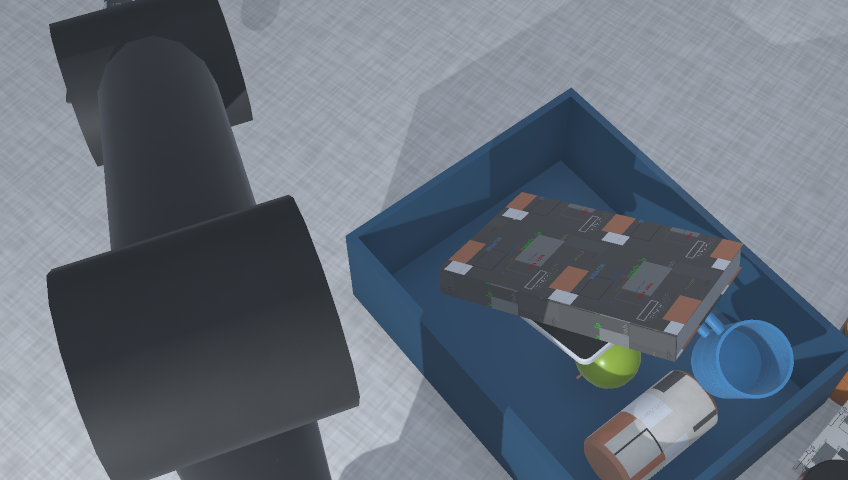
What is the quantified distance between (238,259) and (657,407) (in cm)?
72.0

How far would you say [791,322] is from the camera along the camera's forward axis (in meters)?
1.106

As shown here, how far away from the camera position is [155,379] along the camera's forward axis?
426 millimetres

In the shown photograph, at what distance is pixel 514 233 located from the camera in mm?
1114

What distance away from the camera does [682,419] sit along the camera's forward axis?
3.535ft

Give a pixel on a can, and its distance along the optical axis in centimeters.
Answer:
[652,429], 106.9 centimeters

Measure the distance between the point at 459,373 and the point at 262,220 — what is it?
24.83 inches

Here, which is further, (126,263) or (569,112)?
(569,112)

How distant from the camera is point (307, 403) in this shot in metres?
0.453

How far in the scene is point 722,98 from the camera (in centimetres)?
136.0

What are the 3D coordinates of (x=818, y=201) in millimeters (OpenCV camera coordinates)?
(445, -43, 1282)

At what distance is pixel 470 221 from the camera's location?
126.9 centimetres

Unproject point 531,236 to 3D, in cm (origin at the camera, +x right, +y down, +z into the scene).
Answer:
(10.5, -0.3, 110.6)

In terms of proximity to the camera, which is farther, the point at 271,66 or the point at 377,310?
the point at 271,66

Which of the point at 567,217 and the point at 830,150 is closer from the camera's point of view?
the point at 567,217

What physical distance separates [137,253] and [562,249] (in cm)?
67.6

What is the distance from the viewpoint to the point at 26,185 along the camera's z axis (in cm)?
130.7

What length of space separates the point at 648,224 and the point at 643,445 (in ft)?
0.697
